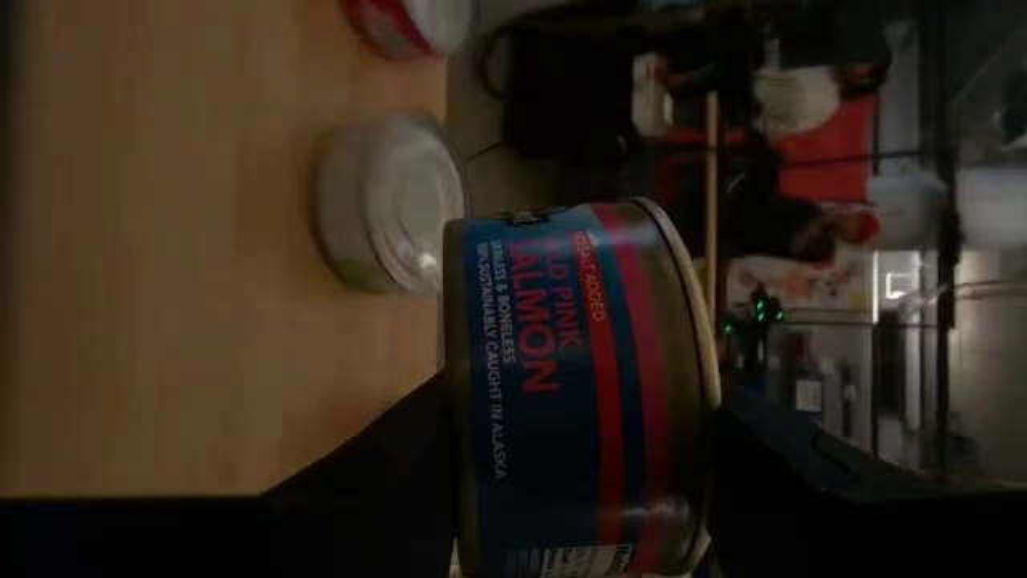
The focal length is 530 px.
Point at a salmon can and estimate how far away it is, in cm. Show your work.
Location: (562, 370)
Edge pixels: (451, 402), (719, 383)
Span in the image = sqrt((719 - 451)**2 + (402 - 383)**2) = 269 px
Real span ~ 4.4 cm
Depth = focal length * real span / span in the image = 530 * 4.4 / 269 = 8.7 cm
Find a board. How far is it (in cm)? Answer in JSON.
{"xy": [194, 241], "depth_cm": 18.0}
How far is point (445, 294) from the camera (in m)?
0.09
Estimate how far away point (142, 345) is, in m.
0.16
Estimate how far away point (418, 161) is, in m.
0.24
